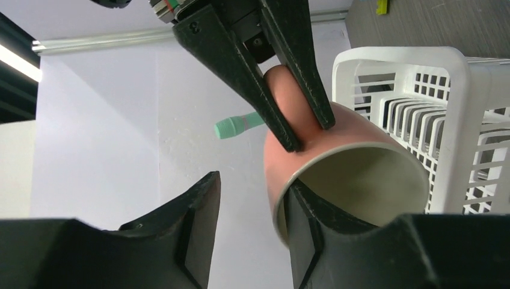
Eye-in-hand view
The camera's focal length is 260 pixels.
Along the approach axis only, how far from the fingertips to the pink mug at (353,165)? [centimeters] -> 1.7 centimeters ahead.
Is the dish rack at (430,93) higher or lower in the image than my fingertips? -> The dish rack at (430,93) is higher in the image.
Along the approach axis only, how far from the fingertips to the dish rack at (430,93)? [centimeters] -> 26.1 centimeters ahead.
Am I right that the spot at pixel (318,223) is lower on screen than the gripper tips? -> Yes.
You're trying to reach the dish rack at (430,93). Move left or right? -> Right for the dish rack at (430,93).
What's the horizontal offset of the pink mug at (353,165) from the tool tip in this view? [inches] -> 2.7 inches right, approximately.
